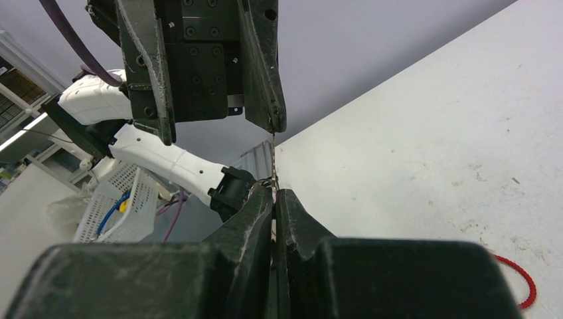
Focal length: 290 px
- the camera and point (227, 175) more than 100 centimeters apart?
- no
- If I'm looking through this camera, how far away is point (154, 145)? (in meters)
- 0.494 meters
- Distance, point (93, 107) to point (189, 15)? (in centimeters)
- 30.5 centimeters
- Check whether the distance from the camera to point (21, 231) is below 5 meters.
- yes
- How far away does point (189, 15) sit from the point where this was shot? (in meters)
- 0.181 meters
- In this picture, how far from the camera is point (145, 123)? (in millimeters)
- 170 millimeters
